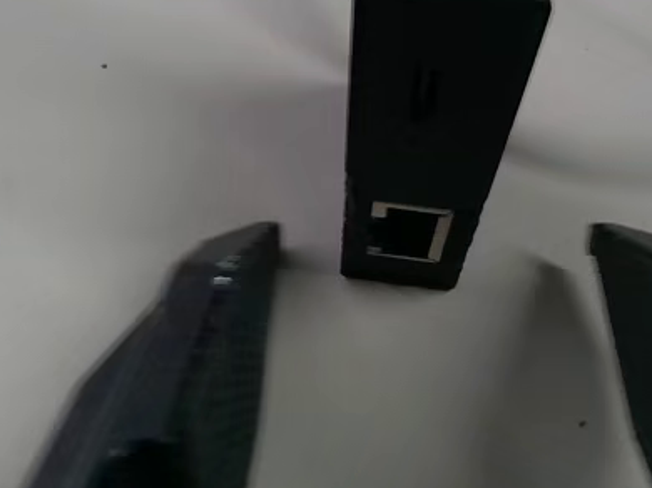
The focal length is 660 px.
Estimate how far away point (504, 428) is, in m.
0.09
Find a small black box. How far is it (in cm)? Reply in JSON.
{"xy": [442, 39], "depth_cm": 6.7}
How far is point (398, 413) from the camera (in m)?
0.09
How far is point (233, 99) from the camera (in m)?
0.12
